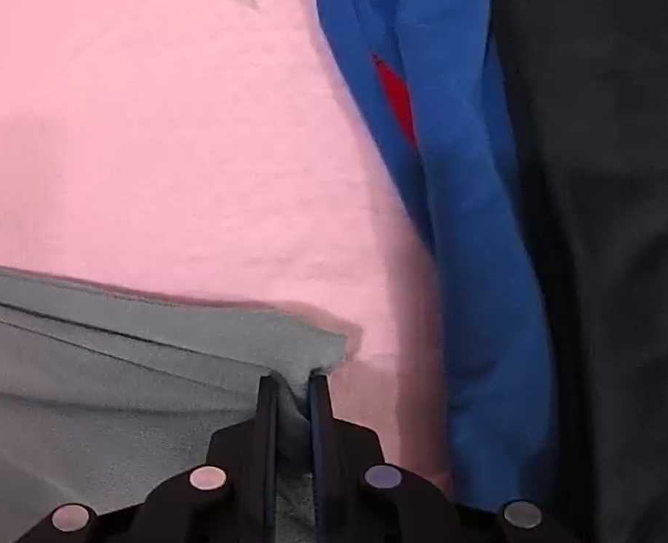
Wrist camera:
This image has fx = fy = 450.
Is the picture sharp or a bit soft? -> The picture is a bit soft, with little fine detail in the fabrics.
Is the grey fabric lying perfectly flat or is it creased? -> Creased, with folds
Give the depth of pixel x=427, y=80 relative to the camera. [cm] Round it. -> Pixel x=427, y=80 sits about 13 centimetres away.
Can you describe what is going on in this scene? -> A black two-fingered gripper is pinching the edge of a grey piece of fabric at the bottom of the view. The grey fabric lies over a pink cloth surface. To the right are a bunched blue fabric with a bit of red showing and a black or very dark fabric.
